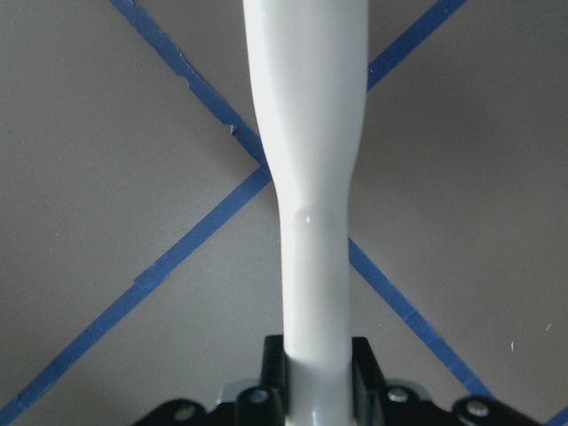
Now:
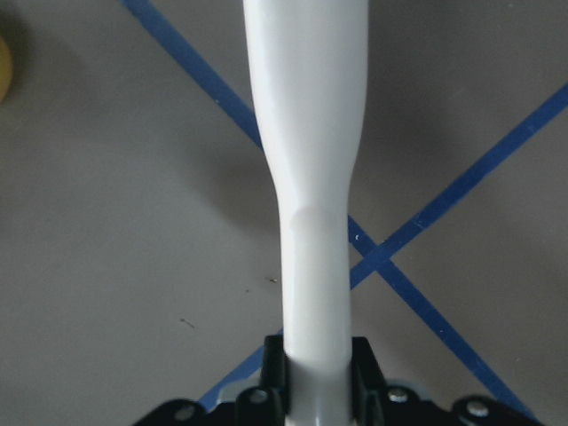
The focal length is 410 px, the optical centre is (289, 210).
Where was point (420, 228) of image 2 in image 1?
[19, 408]
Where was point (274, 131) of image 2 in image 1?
moved
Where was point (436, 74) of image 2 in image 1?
[1, 288]
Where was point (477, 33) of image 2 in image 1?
[29, 256]
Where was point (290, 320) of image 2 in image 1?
moved
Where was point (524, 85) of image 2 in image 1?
[82, 295]
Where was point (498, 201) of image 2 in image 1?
[84, 387]
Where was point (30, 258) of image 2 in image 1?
out of view
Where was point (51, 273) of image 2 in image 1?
out of view
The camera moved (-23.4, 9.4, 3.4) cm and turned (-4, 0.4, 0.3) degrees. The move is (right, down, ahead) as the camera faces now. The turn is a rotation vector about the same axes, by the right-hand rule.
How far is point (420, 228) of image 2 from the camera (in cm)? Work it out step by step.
Match in image 1: (19, 408)
Lens distortion: small
With the camera's turn undone = (19, 408) rotated by (4, -0.4, -0.3) degrees = (24, 376)
Disparity in x = 24 - 420 = -396 px
Pixels from centre = 24 - 289 = -265 px
Depth = (focal length * move right - pixels from centre * move ahead) / disparity = (410 * (-23.4) - (-265) * 3.4) / (-396) = (-9594 - (-901)) / (-396) = -8693 / (-396) = 22.0 cm
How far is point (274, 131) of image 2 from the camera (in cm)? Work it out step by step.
Match in image 1: it moved, so can't triangulate
Depth by eye ≈ 13.1 cm
